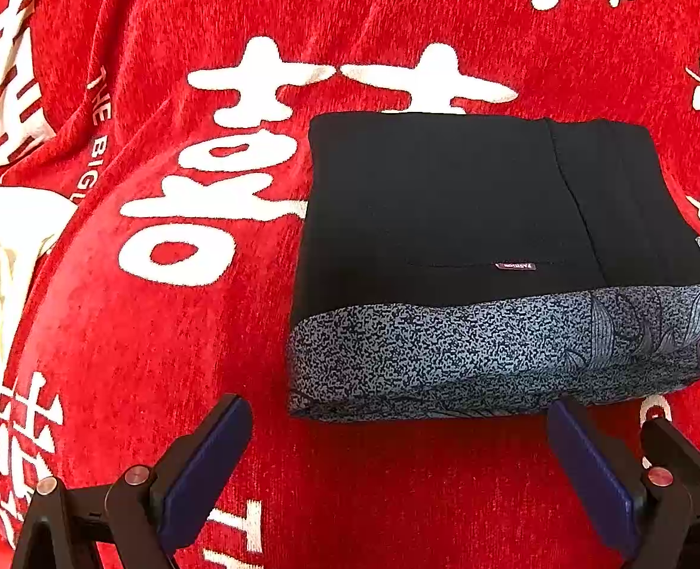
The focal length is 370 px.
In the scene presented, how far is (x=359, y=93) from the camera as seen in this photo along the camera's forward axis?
35.3cm

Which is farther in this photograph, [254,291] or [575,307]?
[254,291]

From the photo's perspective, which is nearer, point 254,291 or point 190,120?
point 254,291

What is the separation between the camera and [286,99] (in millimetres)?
358

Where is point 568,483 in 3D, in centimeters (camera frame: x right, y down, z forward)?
(12.6, 12.0, 16.9)

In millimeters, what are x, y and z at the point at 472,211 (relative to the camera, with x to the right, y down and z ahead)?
(69, -42, 200)

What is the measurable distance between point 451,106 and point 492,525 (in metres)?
0.377

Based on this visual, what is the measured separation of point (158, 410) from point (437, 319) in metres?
0.184

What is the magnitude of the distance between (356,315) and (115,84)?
0.466m

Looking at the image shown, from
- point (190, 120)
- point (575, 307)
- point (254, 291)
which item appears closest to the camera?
point (575, 307)

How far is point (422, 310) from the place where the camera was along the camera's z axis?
15.8 centimetres

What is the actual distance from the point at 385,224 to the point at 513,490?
0.168m

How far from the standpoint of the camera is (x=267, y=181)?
0.319 m

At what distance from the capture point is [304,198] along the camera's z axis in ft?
0.979

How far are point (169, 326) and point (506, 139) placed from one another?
271mm

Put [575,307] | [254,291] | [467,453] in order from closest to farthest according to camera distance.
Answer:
1. [575,307]
2. [467,453]
3. [254,291]

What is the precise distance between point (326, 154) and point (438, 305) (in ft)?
0.417

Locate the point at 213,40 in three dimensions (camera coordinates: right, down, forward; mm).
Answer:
(-158, -261, 319)

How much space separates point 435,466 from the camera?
0.601 ft

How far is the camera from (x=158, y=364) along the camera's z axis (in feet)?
0.737

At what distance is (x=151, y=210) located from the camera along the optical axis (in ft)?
1.033

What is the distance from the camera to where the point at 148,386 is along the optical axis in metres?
0.217

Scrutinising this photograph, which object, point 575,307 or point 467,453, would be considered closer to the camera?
point 575,307
